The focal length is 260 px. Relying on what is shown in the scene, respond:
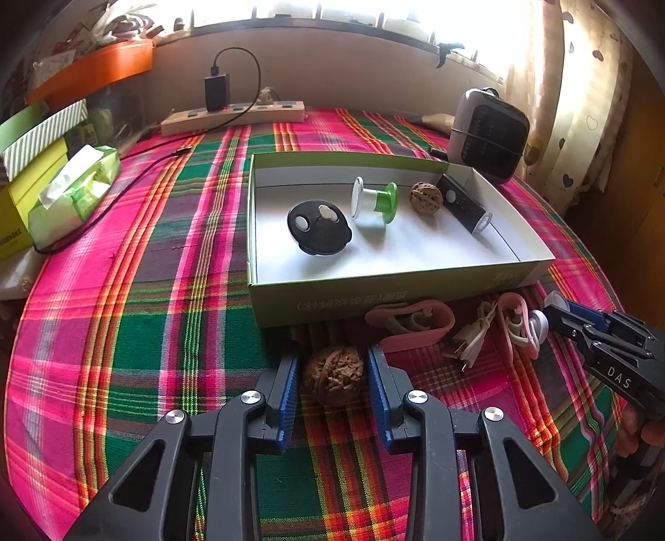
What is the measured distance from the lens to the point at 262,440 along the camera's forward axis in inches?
2.48

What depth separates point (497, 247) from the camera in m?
0.206

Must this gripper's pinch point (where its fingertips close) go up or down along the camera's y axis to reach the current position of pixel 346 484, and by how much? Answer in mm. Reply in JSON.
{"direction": "down", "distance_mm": 56}

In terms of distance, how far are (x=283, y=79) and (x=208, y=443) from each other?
1.965 feet

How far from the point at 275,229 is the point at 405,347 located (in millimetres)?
119

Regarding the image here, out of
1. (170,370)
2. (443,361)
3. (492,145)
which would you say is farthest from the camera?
(492,145)

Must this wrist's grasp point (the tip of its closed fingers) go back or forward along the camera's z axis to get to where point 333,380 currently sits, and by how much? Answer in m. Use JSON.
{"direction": "back", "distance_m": 0.028}

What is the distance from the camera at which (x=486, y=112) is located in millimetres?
237

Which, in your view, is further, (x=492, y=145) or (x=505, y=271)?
(x=492, y=145)

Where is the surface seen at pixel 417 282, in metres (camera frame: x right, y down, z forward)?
(0.045, 0.000, 0.128)

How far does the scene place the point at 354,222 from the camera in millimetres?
196

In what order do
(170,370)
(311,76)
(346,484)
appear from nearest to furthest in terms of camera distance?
(346,484), (170,370), (311,76)

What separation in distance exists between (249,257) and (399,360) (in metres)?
0.094

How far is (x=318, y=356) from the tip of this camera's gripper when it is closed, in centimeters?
1.9

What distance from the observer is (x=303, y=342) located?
0.131 m

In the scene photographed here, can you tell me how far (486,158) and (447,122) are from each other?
22.3 centimetres

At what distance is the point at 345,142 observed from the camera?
31.3 centimetres

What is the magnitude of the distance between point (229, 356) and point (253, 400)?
5.4 cm

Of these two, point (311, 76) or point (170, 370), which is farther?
point (311, 76)

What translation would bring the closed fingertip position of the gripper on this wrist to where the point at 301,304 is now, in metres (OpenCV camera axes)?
(-0.014, -0.025, -0.009)

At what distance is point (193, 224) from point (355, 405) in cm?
17.3

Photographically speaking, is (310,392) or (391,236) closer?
(310,392)

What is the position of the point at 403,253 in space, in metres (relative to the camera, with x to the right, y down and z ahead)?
(0.053, -0.021, 0.181)

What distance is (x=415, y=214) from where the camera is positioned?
0.707 feet

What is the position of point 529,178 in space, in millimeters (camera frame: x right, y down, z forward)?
(447, -234, 411)

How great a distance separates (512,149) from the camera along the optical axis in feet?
0.852

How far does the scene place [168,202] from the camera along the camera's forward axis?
0.194 metres
